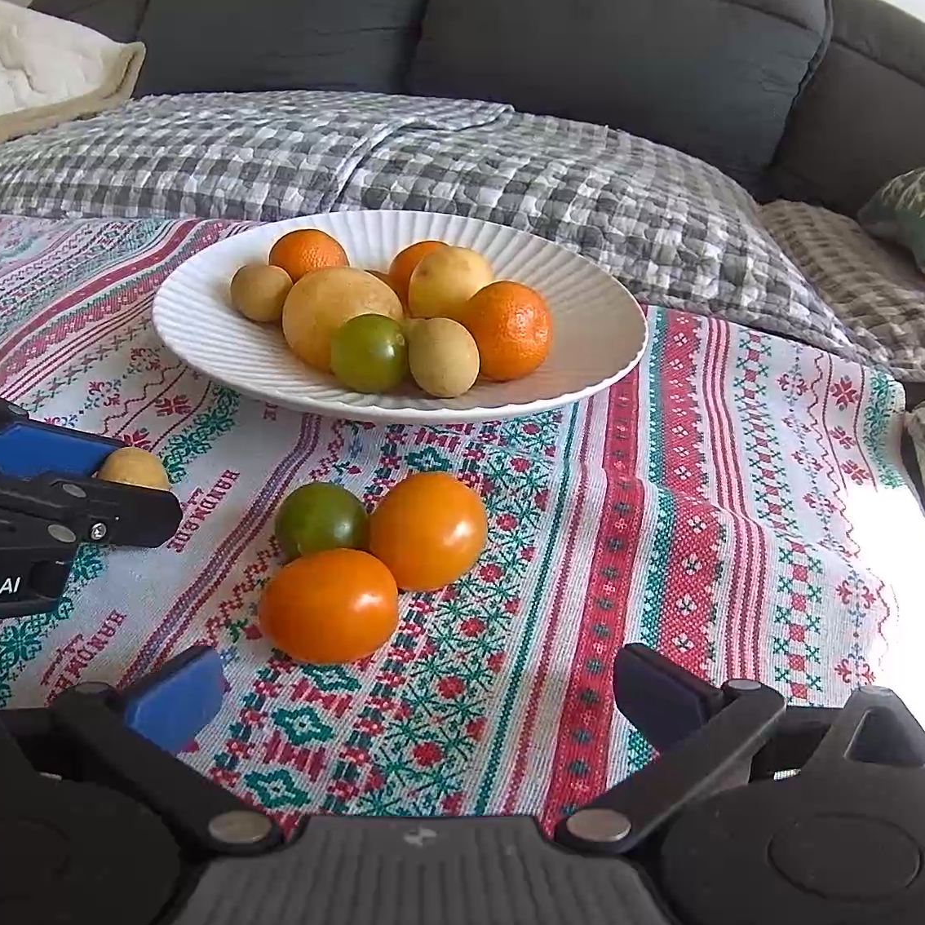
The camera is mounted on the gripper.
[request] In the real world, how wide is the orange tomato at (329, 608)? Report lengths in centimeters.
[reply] 3.6 cm
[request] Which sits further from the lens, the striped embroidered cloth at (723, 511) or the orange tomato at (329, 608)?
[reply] My answer is the striped embroidered cloth.
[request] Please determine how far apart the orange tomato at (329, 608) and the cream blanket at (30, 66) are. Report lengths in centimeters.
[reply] Approximately 136.4 cm.
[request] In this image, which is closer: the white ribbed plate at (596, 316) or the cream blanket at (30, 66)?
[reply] It looks like the white ribbed plate is nearer.
